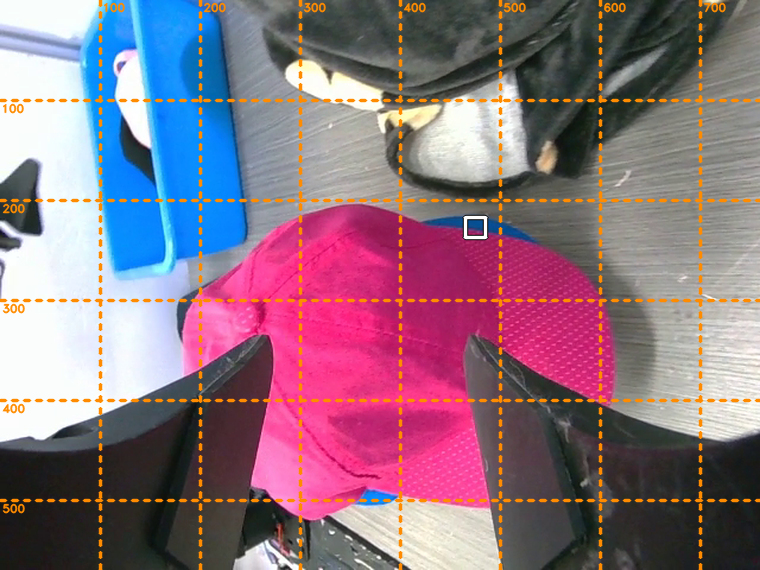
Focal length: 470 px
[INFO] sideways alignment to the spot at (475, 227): right by 2.9 inches
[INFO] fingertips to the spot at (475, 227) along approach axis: 6.2 inches
